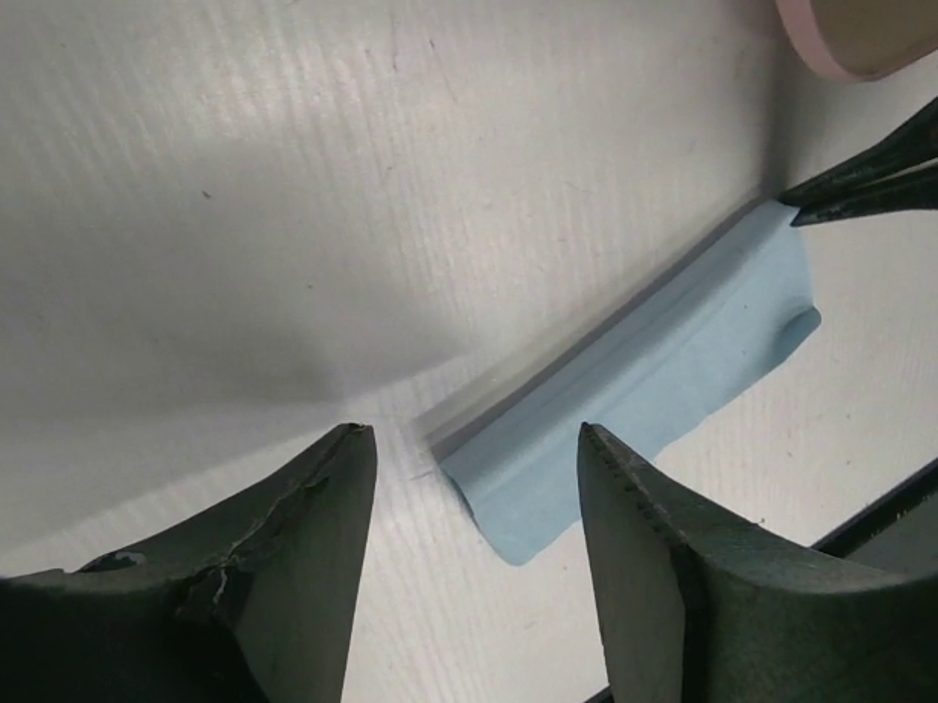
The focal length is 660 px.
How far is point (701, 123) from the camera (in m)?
0.183
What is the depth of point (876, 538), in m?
0.360
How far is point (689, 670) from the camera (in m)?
0.070
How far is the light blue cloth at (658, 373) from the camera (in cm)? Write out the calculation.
Real size ≈ 13.9 cm
Opposite edges: (477, 519), (804, 256)
Apparent size = sqrt((804 - 477)^2 + (519 - 256)^2) = 420 px
Depth = focal length * real size / apparent size = 660 * 13.9 / 420 = 21.8 cm
